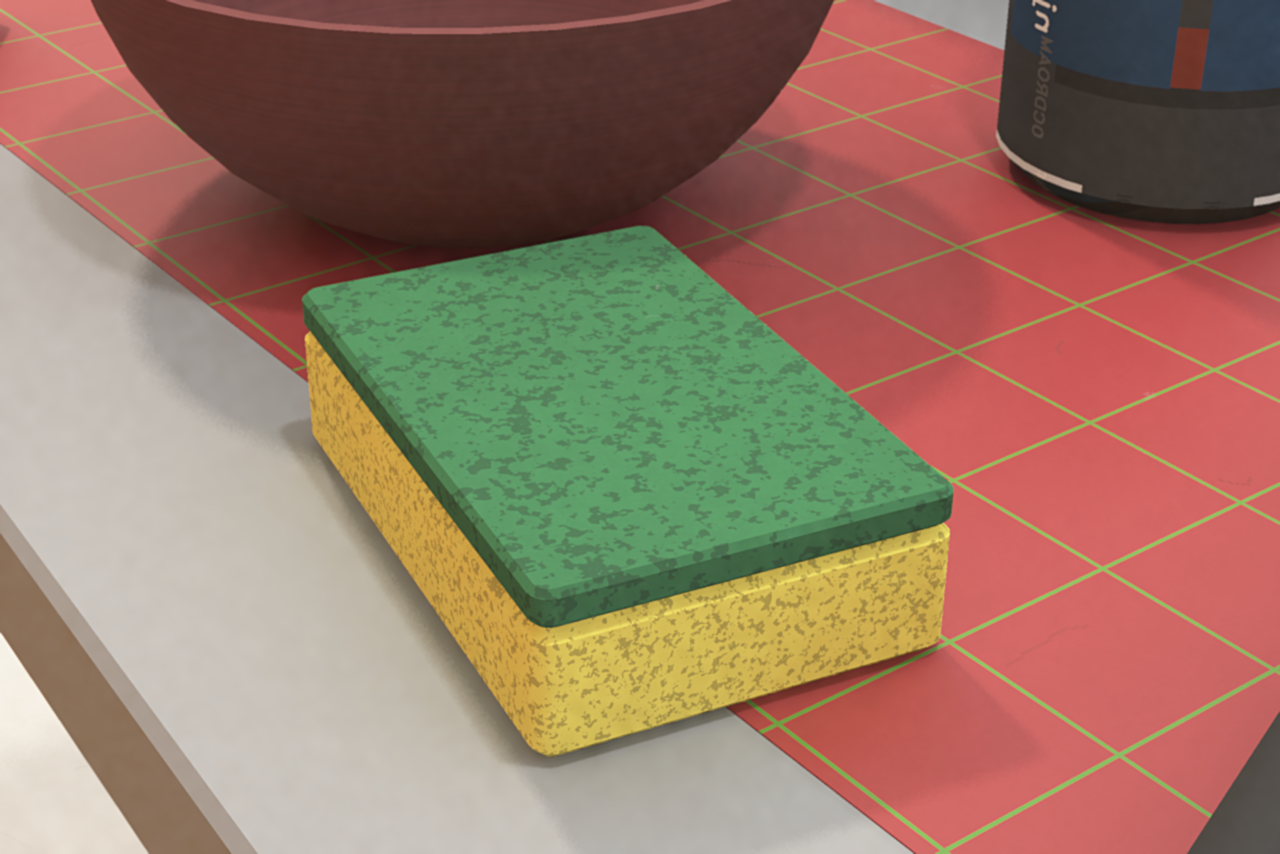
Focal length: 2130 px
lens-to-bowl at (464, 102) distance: 36.5 cm
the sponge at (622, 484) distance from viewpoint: 29.1 cm
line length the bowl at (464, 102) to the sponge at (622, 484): 10.1 cm
